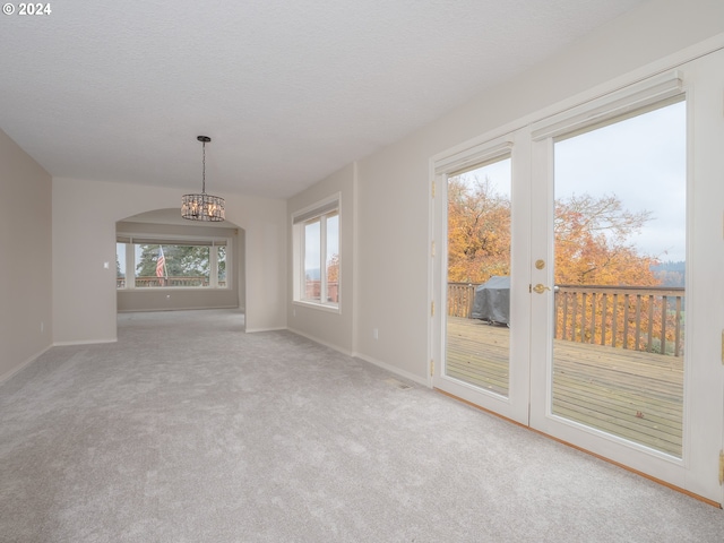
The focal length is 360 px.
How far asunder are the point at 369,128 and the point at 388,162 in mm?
555

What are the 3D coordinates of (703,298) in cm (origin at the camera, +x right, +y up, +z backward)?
(158, -12, -168)

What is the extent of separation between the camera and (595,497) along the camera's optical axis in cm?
169

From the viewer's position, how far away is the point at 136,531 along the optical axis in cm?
146

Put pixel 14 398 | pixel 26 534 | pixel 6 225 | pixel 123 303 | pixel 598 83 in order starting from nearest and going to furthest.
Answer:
pixel 26 534, pixel 598 83, pixel 14 398, pixel 6 225, pixel 123 303

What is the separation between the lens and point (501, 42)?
7.21 ft

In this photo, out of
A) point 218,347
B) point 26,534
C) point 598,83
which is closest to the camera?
point 26,534

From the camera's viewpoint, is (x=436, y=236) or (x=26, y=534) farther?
(x=436, y=236)

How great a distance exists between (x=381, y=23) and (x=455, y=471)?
8.12 ft

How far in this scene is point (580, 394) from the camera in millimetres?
2697

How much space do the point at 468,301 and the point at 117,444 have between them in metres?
2.84

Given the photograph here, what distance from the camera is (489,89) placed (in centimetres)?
276

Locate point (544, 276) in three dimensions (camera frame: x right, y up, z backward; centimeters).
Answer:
(119, -3, -237)

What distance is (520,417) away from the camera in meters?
2.49

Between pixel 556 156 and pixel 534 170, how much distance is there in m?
0.14

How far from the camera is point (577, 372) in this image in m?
2.79

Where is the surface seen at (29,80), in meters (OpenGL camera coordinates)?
(-2.40, 1.37, -2.62)

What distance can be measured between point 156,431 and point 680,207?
3.30m

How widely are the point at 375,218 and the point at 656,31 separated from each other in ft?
9.18

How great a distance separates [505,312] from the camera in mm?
3055

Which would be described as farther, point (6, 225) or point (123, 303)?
point (123, 303)

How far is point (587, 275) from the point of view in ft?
7.66
